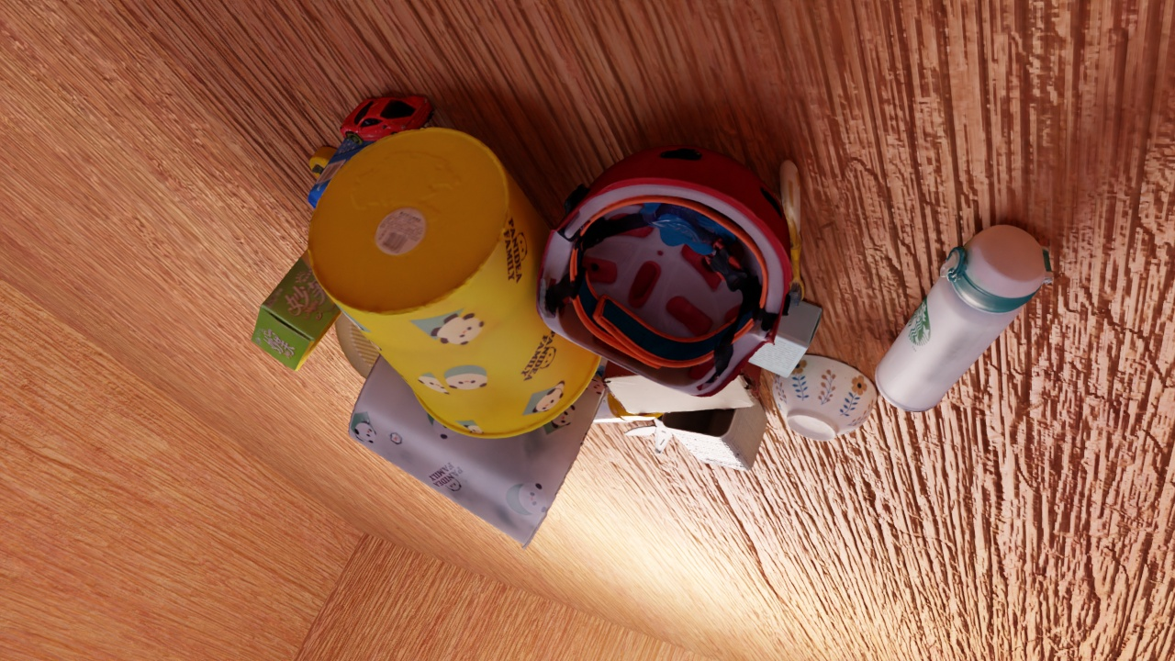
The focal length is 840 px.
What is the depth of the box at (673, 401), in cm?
95.2
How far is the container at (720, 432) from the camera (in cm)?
104.2
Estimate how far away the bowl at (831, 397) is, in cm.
93.1
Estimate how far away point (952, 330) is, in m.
0.67
